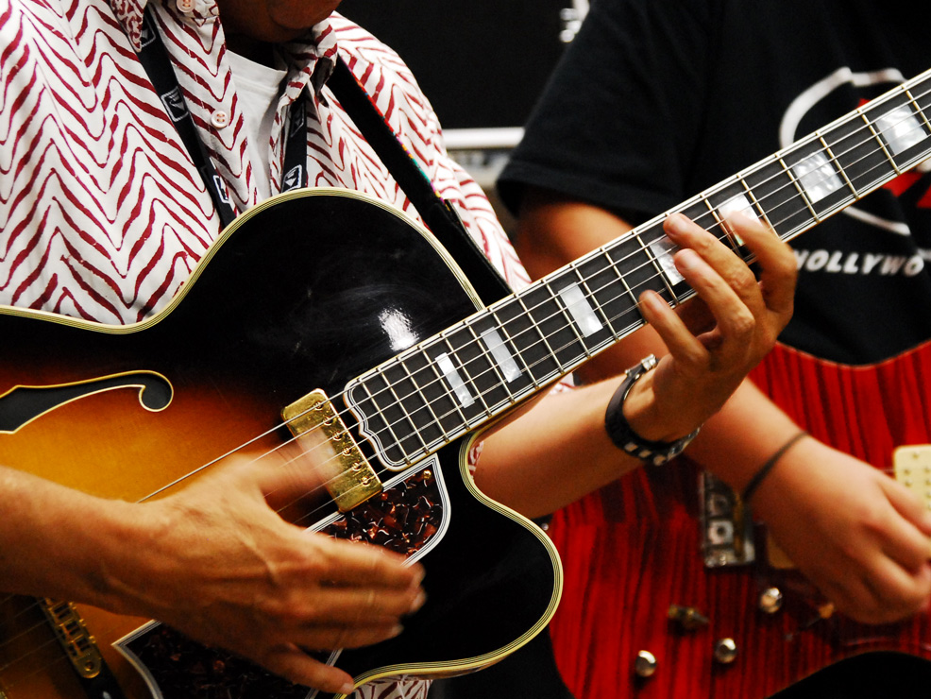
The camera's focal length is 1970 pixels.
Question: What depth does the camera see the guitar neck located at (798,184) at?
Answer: Somewhere near 124.7 centimeters.

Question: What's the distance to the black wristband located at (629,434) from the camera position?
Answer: Roughly 121.1 centimeters.

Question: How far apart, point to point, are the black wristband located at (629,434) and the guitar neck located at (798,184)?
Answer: ~19.0 centimeters

